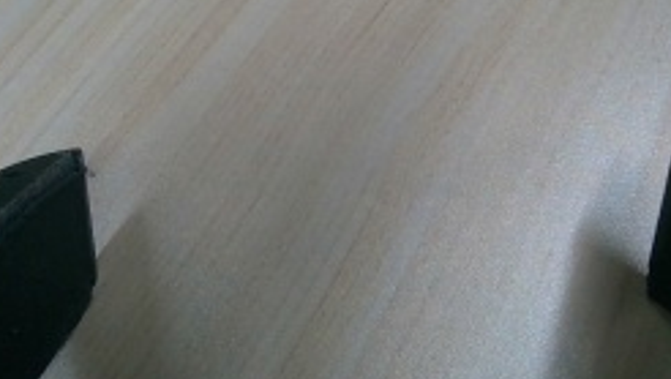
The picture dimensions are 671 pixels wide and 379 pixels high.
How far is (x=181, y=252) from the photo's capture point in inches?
4.18

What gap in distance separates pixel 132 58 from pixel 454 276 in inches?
3.03

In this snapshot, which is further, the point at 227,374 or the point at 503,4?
the point at 503,4

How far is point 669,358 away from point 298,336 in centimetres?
6.2

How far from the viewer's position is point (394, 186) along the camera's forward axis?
11.1 centimetres

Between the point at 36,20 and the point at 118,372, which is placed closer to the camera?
the point at 118,372

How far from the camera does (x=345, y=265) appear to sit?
0.348ft

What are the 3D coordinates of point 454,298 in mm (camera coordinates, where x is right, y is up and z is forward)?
(20, -19, 105)

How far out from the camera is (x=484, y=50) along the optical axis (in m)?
0.123

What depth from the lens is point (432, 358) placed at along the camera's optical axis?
10.1cm

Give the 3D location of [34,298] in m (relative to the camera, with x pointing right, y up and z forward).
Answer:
(-0.037, -0.013, 0.073)

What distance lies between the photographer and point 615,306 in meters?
0.105

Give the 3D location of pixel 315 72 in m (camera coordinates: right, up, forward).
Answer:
(-0.004, 0.024, 0.120)

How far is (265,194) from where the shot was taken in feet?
0.362

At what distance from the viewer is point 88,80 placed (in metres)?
0.118

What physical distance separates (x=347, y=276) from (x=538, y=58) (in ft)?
0.199

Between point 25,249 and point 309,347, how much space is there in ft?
0.160

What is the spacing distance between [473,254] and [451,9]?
0.177ft

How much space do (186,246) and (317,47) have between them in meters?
0.048

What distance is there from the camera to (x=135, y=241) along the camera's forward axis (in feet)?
0.349
